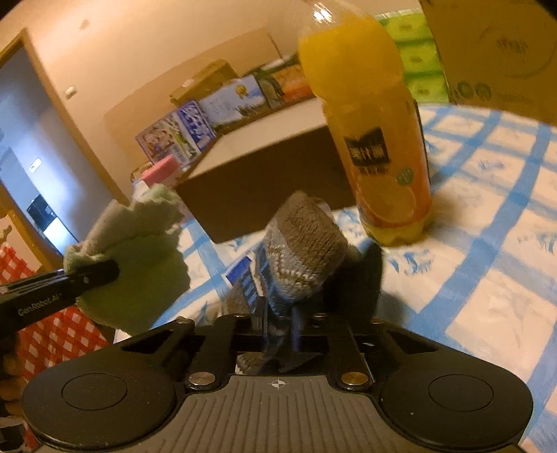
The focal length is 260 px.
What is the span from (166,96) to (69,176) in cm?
170.7

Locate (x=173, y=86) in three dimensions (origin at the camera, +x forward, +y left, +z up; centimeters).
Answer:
(140.8, 69.6, 102.5)

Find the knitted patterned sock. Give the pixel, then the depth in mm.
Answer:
(303,244), 137 mm

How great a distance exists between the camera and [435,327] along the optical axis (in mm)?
175

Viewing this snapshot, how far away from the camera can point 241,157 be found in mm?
305

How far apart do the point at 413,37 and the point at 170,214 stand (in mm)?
626

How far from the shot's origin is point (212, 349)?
0.233 ft

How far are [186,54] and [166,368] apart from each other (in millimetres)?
1962

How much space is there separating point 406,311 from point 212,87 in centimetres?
162.0

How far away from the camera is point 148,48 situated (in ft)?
4.086

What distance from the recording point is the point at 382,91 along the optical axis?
166 millimetres

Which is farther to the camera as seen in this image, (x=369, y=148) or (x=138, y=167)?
(x=138, y=167)

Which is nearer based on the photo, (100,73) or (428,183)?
(428,183)

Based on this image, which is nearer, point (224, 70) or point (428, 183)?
point (428, 183)

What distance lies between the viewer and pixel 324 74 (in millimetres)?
174

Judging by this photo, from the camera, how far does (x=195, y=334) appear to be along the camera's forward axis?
3.30 inches

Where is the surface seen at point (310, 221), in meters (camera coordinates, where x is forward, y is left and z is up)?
(0.143, -0.018, 0.011)

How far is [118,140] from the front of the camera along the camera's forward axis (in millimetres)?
1408
